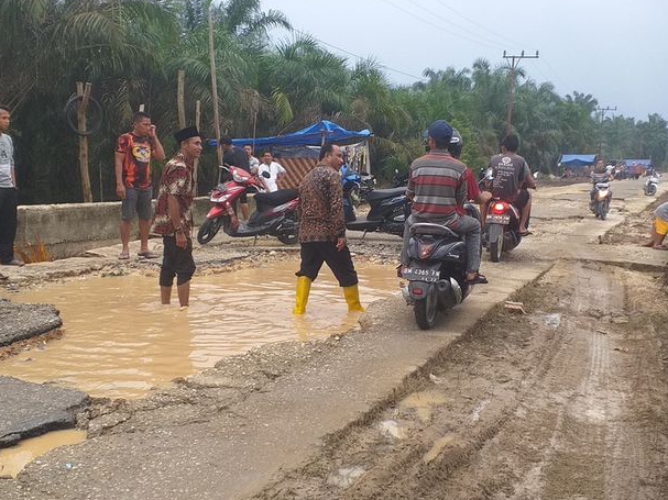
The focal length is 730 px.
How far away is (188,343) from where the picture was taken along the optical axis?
17.8ft

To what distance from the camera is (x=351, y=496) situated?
9.45 ft

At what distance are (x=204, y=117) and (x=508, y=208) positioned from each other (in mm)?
10003

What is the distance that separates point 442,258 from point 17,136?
11411 mm

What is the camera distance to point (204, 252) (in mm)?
9603

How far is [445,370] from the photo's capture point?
466 cm

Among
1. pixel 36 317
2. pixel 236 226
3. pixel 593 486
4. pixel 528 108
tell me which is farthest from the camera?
pixel 528 108

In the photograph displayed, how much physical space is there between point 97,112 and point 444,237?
10.0 metres

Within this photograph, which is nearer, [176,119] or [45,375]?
[45,375]

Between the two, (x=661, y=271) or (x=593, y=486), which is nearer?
(x=593, y=486)

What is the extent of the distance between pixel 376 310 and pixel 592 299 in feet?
8.29

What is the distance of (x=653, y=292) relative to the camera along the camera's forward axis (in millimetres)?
7650

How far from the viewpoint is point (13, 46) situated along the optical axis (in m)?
12.0

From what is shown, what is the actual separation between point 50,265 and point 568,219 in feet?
39.6

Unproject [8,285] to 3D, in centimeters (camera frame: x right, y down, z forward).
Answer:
(-317, 34, 710)

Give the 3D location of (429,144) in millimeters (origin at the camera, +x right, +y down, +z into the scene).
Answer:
(756, -835, 5729)

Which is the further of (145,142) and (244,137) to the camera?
(244,137)

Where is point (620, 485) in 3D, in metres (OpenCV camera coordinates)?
(1.22, 1.00, 3.09)

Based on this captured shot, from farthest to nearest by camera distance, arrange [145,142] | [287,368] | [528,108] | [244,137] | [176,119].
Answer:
[528,108]
[244,137]
[176,119]
[145,142]
[287,368]

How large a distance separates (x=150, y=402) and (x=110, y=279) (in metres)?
4.23

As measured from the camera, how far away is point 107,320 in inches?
238

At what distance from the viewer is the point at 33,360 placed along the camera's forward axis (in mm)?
4770

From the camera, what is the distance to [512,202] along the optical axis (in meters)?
9.19
